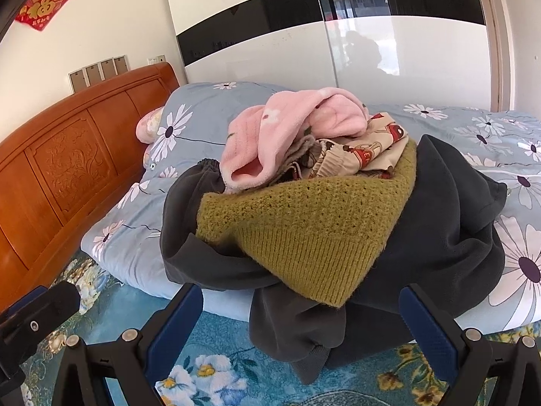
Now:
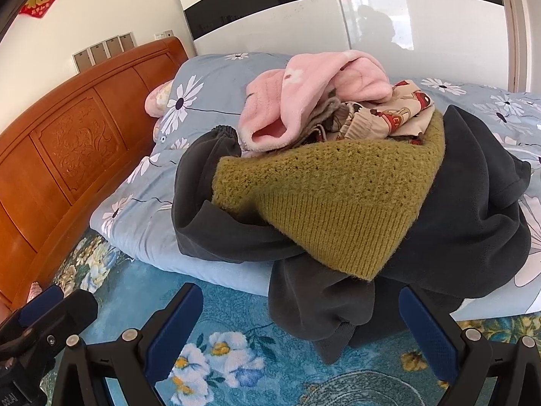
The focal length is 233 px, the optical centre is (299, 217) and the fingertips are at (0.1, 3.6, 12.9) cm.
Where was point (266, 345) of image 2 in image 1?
[249, 367]
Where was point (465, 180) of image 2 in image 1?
[435, 208]
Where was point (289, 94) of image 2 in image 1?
[266, 134]
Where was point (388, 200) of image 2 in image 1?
[355, 233]
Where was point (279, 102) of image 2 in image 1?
[257, 142]
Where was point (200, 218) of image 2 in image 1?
[185, 249]
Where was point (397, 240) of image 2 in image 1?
[364, 270]
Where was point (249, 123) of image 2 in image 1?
[229, 162]
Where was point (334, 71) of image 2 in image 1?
[309, 110]
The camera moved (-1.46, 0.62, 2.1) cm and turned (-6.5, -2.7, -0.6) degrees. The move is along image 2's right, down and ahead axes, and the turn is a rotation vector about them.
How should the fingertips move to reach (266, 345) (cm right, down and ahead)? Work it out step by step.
Same point in image 1: (249, 367)
Lens distortion: too large to triangulate
Depth ≈ 26.6 cm
Right of the camera ≈ -4.2 cm
Down from the camera ≈ 16.5 cm
Offset = (right, down, depth) − fingertips = (-4.2, 16.5, 26.6) − (0.1, 3.6, 12.9) = (-4.3, 12.9, 13.7) cm
Between the fingers? no
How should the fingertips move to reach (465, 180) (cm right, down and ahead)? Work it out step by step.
Same point in image 1: (435, 208)
Lens distortion: too large to triangulate
Depth ≈ 20.9 cm
Right of the camera ≈ 18.6 cm
Down from the camera ≈ -4.2 cm
Offset = (right, down, depth) − fingertips = (18.6, -4.2, 20.9) − (0.1, 3.6, 12.9) = (18.5, -7.8, 8.0) cm
Between the fingers? no
